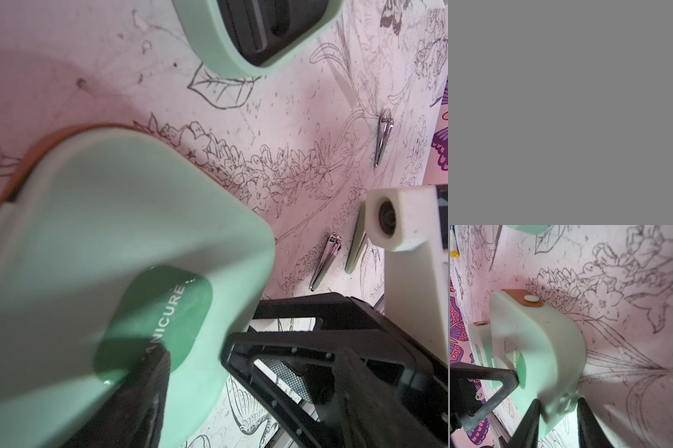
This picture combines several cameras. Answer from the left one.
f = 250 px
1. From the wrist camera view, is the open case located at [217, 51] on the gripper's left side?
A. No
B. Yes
B.
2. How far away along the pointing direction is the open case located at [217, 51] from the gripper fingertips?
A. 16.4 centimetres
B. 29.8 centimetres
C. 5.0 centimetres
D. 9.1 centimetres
C.
